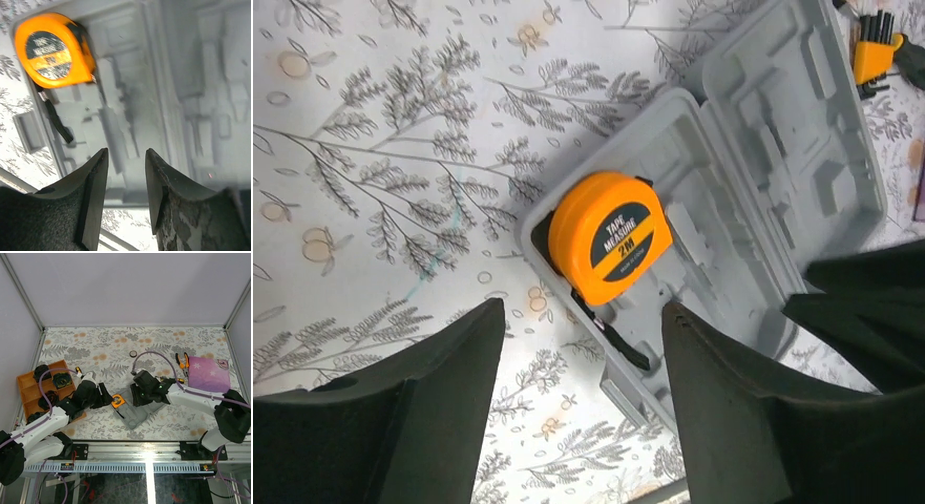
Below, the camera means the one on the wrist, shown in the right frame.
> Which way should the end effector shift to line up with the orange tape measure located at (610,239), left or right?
Right
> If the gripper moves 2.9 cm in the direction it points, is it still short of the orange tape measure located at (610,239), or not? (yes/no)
Yes
